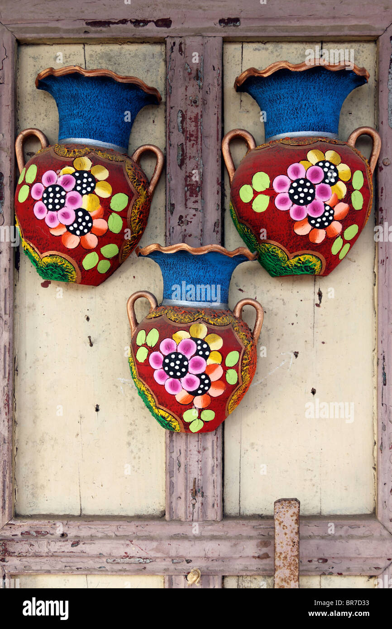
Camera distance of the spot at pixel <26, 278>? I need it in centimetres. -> In camera coordinates, the spot at pixel <26, 278> has a depth of 86.9 centimetres.
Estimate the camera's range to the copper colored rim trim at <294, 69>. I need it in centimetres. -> Looking through the camera, the copper colored rim trim at <294, 69> is about 77.1 centimetres away.
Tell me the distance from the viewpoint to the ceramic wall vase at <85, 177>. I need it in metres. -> The ceramic wall vase at <85, 177> is at a depth of 0.787 metres.
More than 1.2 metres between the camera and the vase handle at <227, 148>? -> no
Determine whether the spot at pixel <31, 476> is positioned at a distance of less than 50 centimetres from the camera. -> no
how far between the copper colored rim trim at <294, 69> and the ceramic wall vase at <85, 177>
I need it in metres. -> The segment joining the copper colored rim trim at <294, 69> and the ceramic wall vase at <85, 177> has a length of 0.267 metres.
